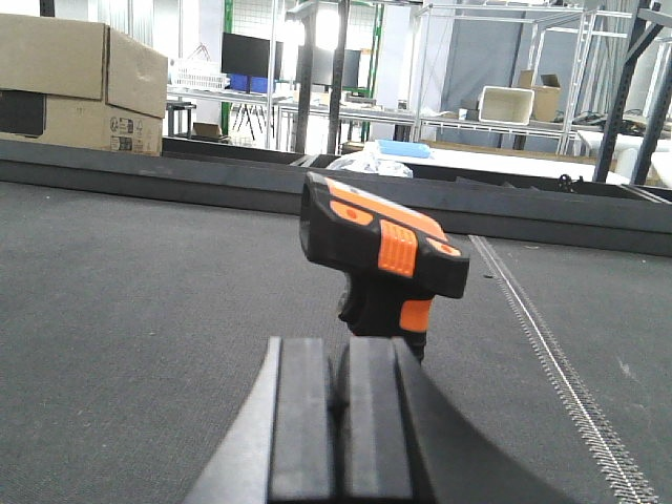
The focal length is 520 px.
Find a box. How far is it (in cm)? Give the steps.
Position in the image: (85, 86)
Endpoints: (73, 146), (86, 22)
Size in the image = √((86 − 73)² + (146 − 22)²) = 125 px
Physical size ≈ 21.5 cm
Distance from the camera = focal length × physical size / size in the image = 520 × 21.5 / 125 = 89.4 cm
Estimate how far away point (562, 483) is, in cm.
34.3
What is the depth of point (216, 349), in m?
0.464
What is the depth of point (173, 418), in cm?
36.9
